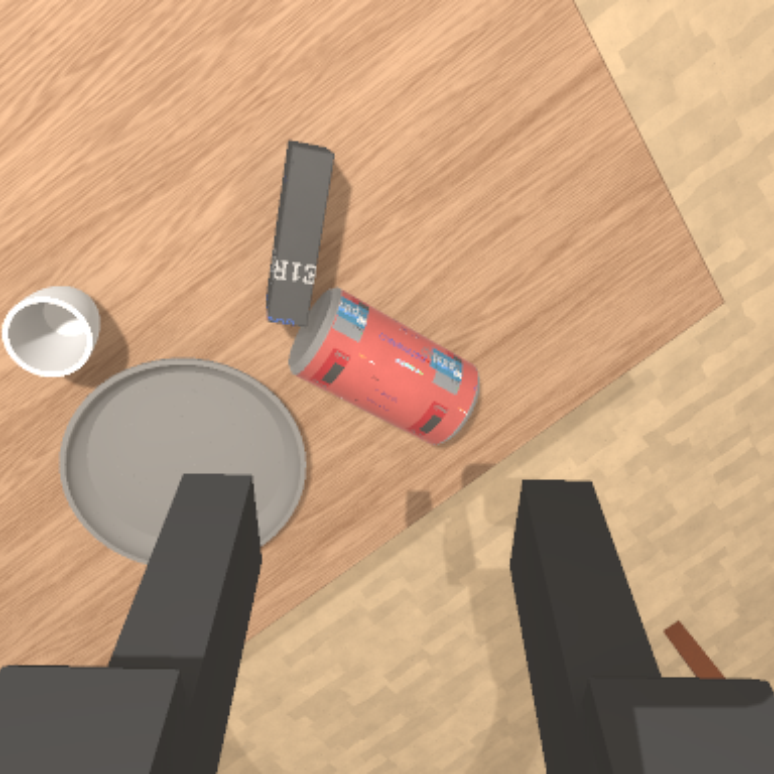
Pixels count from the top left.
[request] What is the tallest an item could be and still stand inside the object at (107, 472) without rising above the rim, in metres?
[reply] 0.016
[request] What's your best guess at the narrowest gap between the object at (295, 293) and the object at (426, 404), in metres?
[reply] 0.007
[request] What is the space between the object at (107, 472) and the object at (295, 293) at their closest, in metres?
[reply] 0.051
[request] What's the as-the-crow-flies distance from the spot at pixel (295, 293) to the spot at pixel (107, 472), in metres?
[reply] 0.208
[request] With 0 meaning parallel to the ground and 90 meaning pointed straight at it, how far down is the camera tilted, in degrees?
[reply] 66
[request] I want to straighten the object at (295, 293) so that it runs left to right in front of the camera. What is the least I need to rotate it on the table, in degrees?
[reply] 79
